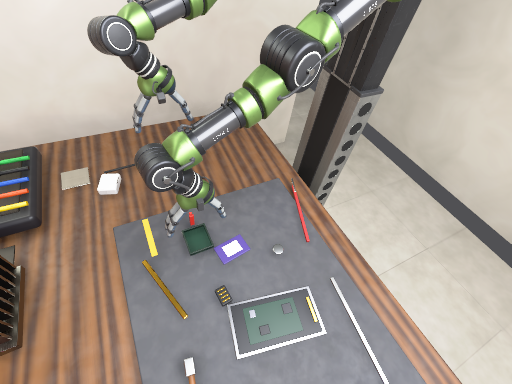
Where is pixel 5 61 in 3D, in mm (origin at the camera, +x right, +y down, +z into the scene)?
(-1179, -614, 1219)

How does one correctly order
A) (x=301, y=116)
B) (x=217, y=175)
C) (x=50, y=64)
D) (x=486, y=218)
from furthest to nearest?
(x=301, y=116), (x=486, y=218), (x=50, y=64), (x=217, y=175)

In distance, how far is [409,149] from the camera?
2.618m

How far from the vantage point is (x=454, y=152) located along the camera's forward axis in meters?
2.255

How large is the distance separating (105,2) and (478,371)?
274.7 cm

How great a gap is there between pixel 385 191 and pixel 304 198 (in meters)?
1.486

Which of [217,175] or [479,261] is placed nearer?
[217,175]

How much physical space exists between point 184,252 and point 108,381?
0.385 meters

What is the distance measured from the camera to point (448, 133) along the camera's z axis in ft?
7.400

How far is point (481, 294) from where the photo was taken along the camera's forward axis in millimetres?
1761

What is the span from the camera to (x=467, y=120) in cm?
210.3

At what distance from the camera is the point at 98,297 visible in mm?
789

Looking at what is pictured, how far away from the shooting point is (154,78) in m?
0.615

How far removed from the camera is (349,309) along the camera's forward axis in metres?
0.831

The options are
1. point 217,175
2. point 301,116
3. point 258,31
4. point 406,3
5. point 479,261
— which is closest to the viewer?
point 406,3

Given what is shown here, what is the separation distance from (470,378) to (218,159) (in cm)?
181.5

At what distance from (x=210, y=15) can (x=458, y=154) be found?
2248mm

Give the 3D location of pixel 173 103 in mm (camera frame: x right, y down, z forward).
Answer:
(-558, -599, 1753)

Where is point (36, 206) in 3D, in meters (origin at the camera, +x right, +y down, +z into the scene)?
(-0.767, 0.051, 0.904)

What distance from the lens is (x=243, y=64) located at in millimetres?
1777

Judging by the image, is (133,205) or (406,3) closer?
(406,3)

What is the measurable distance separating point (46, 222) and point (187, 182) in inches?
29.30
